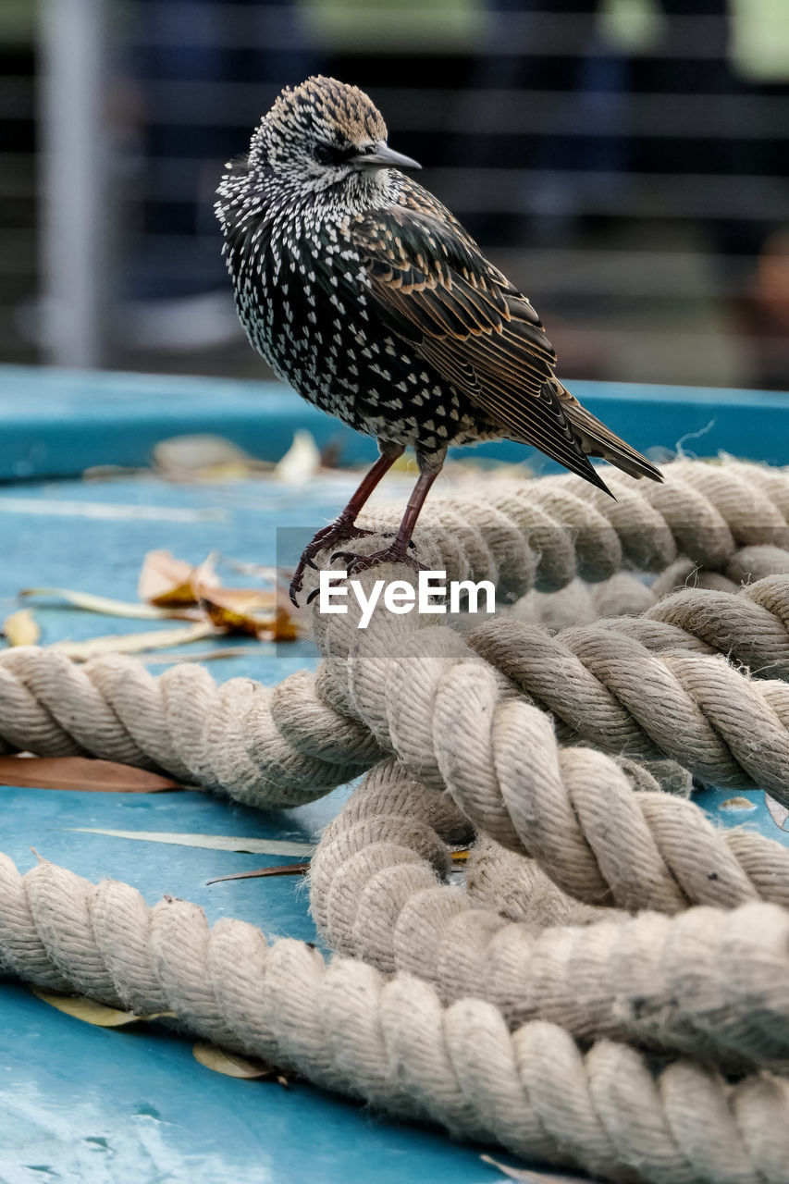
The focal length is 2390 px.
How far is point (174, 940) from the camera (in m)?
0.62
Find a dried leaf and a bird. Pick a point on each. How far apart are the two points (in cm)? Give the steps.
Dried leaf: at (209, 841), depth ≈ 74.3 cm
Bird: at (388, 309), depth ≈ 78.8 cm
Gap in the image plane ≈ 18.0 cm
Depth gap = 78.8 − 74.3 = 4.5 cm
Straight-line distance = √(gap in the image plane² + depth gap²) = √(18.0² + 4.5²) = 18.6 cm
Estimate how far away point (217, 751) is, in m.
0.76
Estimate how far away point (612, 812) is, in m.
0.59
